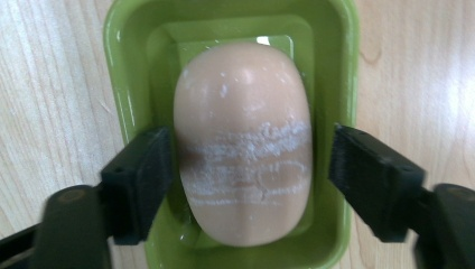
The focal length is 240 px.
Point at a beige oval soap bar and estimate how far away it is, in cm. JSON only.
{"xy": [243, 129], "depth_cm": 8.3}
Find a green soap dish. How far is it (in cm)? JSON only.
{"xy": [159, 30], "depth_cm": 10.5}
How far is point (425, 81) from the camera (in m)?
0.14
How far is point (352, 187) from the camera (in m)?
0.08
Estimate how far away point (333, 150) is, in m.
0.09
